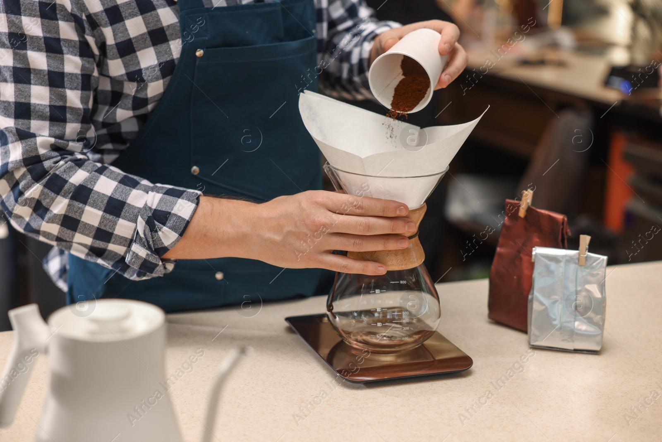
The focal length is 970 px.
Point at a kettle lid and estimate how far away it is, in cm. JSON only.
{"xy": [106, 320], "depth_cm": 79.8}
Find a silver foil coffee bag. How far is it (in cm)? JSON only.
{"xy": [567, 300], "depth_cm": 116.2}
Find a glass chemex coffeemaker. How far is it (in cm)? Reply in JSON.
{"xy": [406, 286], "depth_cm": 111.7}
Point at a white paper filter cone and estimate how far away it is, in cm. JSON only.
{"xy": [380, 146], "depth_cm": 120.4}
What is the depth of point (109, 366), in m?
0.805
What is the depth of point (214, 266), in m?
1.302
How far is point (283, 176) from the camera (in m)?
1.338
